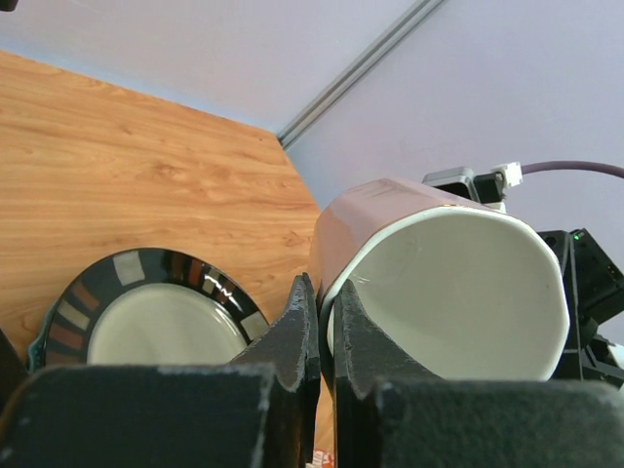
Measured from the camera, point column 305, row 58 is 79.1cm away.
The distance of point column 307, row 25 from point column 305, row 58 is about 7.6cm.
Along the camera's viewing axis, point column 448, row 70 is 80.3cm out.
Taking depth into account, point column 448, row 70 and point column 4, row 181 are 73.3cm apart.
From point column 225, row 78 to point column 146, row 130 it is 18.9cm.
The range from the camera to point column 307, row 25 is 71.9cm.
